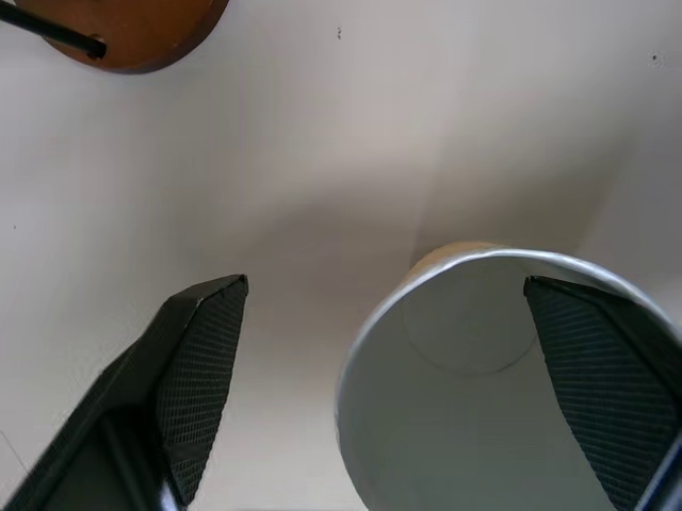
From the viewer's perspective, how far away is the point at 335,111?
0.169 metres

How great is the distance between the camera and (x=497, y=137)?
15.8cm

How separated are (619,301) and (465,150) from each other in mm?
100

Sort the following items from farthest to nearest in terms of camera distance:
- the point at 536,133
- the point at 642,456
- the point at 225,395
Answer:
the point at 536,133
the point at 225,395
the point at 642,456

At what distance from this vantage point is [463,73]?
15.6cm

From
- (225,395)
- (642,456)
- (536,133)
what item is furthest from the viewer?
(536,133)

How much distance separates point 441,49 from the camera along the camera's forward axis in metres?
0.156

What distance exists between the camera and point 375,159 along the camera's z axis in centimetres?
16.9

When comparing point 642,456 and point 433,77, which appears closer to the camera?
point 642,456

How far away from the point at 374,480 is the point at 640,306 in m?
0.064

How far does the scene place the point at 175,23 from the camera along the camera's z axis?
15.7 centimetres

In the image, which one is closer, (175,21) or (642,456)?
(642,456)

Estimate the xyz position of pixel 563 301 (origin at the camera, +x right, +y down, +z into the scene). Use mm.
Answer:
(46, 9, 86)

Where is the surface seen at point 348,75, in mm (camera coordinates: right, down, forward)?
(3, -73, 165)

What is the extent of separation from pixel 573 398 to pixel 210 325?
0.073 metres

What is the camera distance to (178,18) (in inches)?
6.15

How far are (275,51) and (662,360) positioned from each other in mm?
165

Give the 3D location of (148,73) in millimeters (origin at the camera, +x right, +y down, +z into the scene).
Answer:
(-84, -81, 181)

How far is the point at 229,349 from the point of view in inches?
3.51

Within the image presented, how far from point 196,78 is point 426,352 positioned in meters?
0.148

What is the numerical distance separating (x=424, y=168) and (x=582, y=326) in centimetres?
10.0

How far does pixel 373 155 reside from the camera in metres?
0.169

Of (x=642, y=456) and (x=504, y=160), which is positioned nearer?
(x=642, y=456)
